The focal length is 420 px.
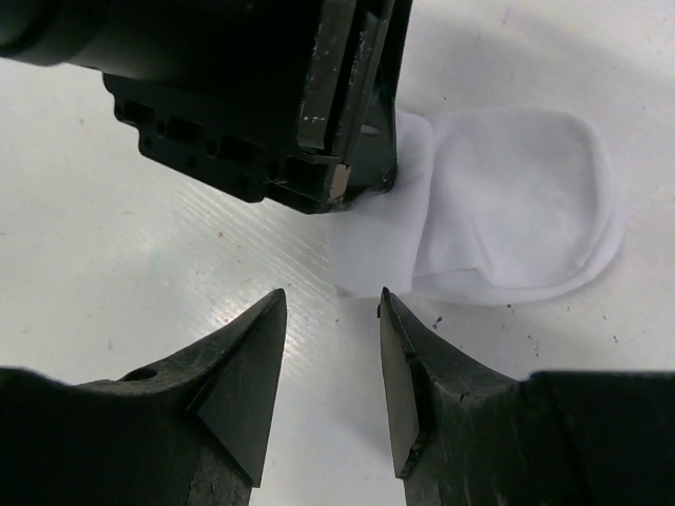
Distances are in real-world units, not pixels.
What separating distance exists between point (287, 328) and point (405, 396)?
0.122 meters

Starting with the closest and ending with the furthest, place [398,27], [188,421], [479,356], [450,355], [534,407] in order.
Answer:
[534,407]
[188,421]
[450,355]
[398,27]
[479,356]

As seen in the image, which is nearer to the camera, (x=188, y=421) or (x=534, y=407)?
(x=534, y=407)

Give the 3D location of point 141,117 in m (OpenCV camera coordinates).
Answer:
(-0.059, -0.039, 0.119)

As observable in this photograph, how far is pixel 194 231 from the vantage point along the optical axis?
21.4cm

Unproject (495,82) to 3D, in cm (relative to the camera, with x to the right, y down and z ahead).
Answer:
(7.3, -8.2, 20.2)

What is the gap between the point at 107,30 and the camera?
68mm

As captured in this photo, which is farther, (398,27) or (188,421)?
(398,27)

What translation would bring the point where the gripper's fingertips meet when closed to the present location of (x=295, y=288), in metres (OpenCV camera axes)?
(-0.019, 0.000, 0.054)

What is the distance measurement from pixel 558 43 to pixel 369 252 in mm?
137

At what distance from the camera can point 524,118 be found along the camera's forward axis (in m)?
0.198

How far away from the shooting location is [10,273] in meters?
0.227

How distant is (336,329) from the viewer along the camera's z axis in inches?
7.81

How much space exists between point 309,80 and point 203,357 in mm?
62

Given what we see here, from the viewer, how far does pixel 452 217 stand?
19.7 cm

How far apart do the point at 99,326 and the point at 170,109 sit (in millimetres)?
158

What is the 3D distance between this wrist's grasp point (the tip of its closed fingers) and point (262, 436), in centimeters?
5.1

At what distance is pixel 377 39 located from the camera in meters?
0.098

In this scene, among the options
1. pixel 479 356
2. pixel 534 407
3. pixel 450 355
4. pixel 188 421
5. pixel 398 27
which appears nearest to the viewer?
pixel 534 407

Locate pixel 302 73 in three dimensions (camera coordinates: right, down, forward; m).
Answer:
(-0.009, -0.036, 0.084)

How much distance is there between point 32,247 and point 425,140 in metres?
0.220

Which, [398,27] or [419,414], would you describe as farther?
[398,27]

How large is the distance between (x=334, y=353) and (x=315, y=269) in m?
0.041

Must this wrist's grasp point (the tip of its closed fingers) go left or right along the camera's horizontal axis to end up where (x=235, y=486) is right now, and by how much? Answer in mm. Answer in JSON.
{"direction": "left", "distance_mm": 18}

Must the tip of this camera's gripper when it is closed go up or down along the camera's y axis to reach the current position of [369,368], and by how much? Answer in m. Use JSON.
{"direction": "down", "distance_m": 0.037}

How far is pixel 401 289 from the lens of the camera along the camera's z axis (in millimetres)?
194

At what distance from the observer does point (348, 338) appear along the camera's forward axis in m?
0.197
